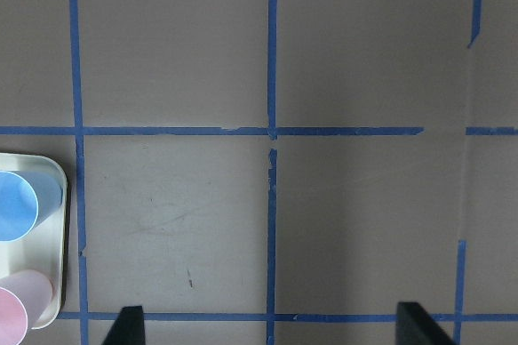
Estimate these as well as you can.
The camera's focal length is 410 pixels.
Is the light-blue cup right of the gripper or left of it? left
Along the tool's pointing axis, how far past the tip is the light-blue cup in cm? 33.0 centimetres
